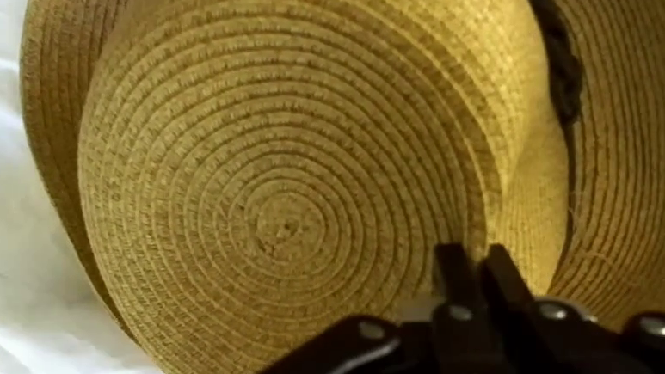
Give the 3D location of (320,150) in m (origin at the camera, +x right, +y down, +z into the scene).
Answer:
(-0.003, -0.010, 0.178)

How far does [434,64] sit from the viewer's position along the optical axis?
15.7 centimetres

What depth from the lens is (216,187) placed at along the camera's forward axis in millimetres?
189

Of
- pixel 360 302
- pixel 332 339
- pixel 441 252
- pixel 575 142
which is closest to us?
pixel 332 339

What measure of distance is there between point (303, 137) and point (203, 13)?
0.136 ft

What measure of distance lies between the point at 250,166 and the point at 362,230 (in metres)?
0.037

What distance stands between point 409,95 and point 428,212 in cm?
3.3

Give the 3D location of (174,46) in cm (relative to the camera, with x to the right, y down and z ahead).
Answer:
(-4.2, -3.7, 17.2)

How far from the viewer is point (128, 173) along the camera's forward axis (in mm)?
192

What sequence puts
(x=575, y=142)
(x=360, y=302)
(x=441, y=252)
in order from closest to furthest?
(x=441, y=252), (x=360, y=302), (x=575, y=142)

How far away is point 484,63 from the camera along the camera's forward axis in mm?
159

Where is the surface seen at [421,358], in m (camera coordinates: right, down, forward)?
(0.017, 0.033, 0.120)

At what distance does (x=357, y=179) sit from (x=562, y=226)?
9.8 cm

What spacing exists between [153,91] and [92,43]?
104mm

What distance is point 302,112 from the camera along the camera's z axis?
17.4 centimetres

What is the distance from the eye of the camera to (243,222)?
7.58 inches

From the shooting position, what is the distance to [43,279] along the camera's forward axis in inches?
12.18

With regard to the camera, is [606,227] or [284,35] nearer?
[284,35]

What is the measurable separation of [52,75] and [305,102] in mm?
148

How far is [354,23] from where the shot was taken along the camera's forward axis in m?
0.159

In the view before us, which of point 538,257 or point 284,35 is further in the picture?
point 538,257

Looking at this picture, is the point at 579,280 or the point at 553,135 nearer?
the point at 553,135

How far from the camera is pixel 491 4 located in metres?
0.165
